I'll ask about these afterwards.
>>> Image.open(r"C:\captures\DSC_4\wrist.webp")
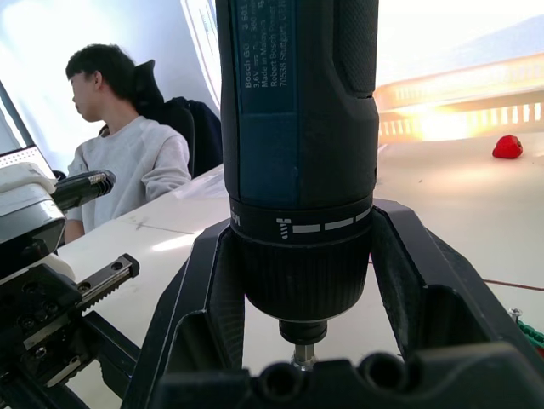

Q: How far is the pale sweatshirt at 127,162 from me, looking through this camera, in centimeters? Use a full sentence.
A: The pale sweatshirt at 127,162 has a depth from the camera of 91.6 centimeters.
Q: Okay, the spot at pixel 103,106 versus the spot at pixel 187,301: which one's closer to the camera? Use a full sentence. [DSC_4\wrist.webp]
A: Between the spot at pixel 103,106 and the spot at pixel 187,301, the one closer to the camera is the spot at pixel 187,301.
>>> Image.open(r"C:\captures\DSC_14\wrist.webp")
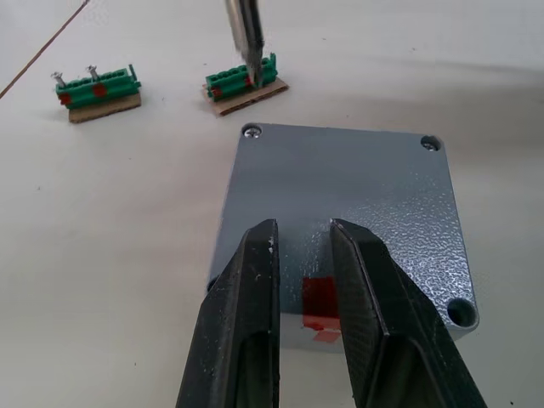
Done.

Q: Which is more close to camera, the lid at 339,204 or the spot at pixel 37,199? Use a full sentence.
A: The lid at 339,204 and the spot at pixel 37,199 differ in depth, and the closer of them is the lid at 339,204.
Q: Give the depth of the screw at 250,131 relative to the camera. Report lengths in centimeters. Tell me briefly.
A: The depth of the screw at 250,131 is 12.9 centimeters.
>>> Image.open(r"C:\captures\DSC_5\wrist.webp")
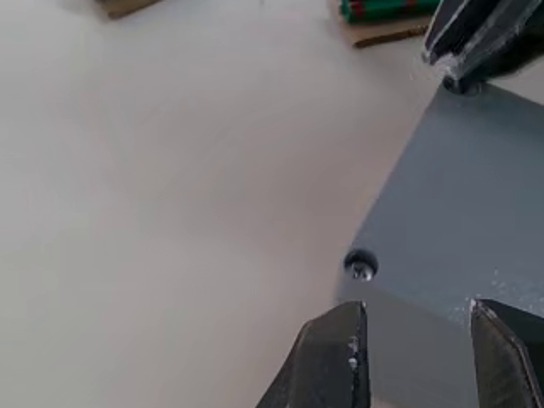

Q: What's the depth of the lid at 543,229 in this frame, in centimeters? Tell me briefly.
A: The scene depth at the lid at 543,229 is 14.5 centimeters.
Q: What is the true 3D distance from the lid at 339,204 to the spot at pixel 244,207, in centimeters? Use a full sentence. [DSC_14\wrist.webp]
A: From the lid at 339,204 to the spot at pixel 244,207 it is 3.1 centimeters.
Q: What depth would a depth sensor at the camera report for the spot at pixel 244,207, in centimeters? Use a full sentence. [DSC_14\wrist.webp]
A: Along the camera's viewing axis, the spot at pixel 244,207 is 11.1 centimeters out.
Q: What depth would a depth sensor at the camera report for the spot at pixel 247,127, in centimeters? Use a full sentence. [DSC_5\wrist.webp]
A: The camera is separated from the spot at pixel 247,127 by 23.9 centimeters.
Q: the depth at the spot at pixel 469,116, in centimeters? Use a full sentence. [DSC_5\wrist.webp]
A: The spot at pixel 469,116 appears at a camera distance of 16.2 centimeters.
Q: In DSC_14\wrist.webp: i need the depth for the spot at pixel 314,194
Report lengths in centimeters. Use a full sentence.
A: The spot at pixel 314,194 has a depth from the camera of 11.4 centimeters.
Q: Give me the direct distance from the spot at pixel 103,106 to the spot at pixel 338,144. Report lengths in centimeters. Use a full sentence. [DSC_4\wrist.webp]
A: The distance from the spot at pixel 103,106 to the spot at pixel 338,144 is 107.9 centimeters.
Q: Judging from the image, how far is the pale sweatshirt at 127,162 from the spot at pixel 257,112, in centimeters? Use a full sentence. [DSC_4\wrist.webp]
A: Measured in 3D, the distance from the pale sweatshirt at 127,162 to the spot at pixel 257,112 is 94.4 centimeters.
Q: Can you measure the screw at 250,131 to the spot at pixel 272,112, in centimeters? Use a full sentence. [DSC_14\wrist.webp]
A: Going straight from the screw at 250,131 to the spot at pixel 272,112 covers 9.6 centimeters.
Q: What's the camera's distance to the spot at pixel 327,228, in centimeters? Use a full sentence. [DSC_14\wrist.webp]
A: The scene depth at the spot at pixel 327,228 is 10.5 centimeters.
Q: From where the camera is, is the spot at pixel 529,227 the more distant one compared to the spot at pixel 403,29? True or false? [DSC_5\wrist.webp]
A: False
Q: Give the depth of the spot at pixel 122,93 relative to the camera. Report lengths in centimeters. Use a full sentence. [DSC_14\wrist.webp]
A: Seen from the camera, the spot at pixel 122,93 lies at a depth of 21.5 centimeters.
